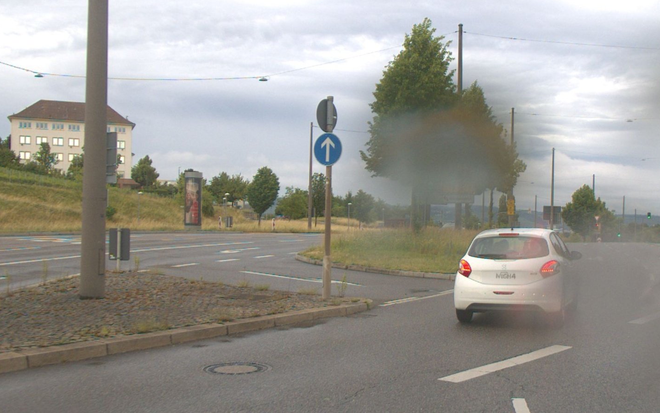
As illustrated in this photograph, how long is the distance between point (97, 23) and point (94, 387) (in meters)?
7.44

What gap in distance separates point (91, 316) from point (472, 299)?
17.8 feet

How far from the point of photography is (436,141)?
36401mm

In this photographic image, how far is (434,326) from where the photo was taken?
11.3 m

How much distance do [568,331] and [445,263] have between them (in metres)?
14.2

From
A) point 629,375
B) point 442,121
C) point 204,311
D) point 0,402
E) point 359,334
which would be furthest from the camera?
point 442,121

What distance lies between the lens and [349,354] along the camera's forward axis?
352 inches

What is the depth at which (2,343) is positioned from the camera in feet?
28.4

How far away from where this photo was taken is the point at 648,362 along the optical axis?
27.7 feet

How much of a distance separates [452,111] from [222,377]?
2834 cm

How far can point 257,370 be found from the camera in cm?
810

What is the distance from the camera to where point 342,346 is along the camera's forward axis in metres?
9.48

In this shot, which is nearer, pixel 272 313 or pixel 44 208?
pixel 272 313

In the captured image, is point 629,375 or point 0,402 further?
point 629,375

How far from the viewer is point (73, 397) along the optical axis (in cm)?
678

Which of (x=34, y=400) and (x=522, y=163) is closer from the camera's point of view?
(x=34, y=400)

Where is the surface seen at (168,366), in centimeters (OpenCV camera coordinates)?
(-177, 168, 834)

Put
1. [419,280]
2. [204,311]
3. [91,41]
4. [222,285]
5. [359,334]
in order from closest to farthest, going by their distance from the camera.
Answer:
[359,334] → [204,311] → [91,41] → [222,285] → [419,280]

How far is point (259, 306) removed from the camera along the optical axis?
12423 mm

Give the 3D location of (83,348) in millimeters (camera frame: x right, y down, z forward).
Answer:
(-2808, 1540, 8667)

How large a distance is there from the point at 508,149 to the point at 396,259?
36844mm

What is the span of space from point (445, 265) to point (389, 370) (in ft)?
54.0

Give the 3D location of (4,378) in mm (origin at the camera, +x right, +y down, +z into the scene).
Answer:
(-3268, 1657, 7697)
